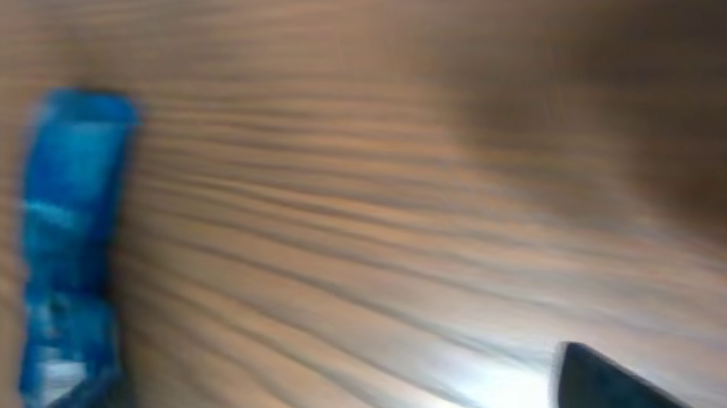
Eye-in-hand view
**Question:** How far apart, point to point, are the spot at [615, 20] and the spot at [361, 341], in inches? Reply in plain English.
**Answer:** The direct distance between the spot at [615, 20] and the spot at [361, 341] works out to 4.7 in.

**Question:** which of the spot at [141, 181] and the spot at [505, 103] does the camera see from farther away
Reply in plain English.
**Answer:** Measured from the camera, the farther of the spot at [141, 181] and the spot at [505, 103] is the spot at [141, 181].

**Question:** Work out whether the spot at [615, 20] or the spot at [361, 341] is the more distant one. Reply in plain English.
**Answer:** Looking at the spot at [615, 20] and the spot at [361, 341], the one further back is the spot at [361, 341].

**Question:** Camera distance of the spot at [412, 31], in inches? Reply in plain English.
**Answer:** The spot at [412, 31] is at a depth of 6.5 in.

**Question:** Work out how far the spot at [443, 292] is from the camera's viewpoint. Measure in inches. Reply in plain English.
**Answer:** The spot at [443, 292] appears at a camera distance of 6.3 in.

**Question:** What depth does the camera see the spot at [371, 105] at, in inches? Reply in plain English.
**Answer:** From the lens, the spot at [371, 105] is about 6.8 in away.

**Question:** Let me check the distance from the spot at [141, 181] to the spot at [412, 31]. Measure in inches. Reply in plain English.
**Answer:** A string stretched from the spot at [141, 181] to the spot at [412, 31] would measure 5.6 in.

